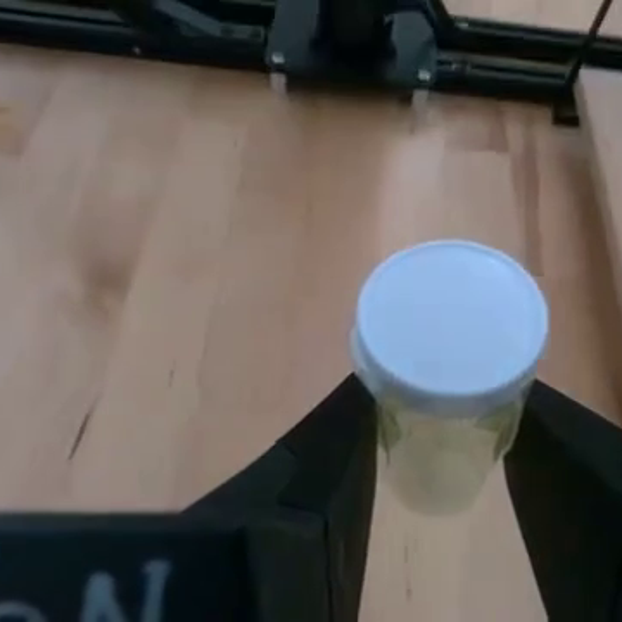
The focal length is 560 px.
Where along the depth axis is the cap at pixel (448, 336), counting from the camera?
The cap at pixel (448, 336) sits about 7.4 cm away.

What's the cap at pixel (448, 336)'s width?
My estimate is 2.5 cm.

